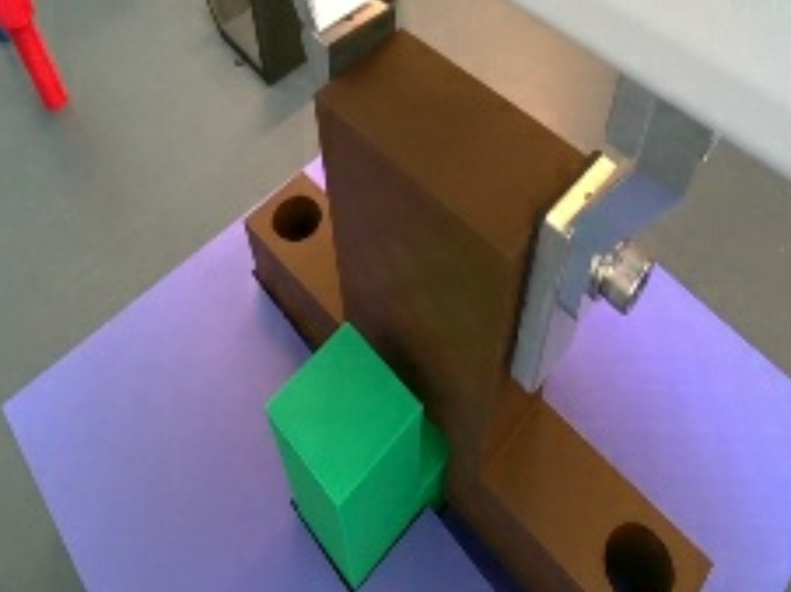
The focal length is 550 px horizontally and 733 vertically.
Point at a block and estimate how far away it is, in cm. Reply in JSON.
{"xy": [348, 436], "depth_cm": 14.1}
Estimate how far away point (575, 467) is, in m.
0.172
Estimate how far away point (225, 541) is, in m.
0.184
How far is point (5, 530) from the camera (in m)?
0.241
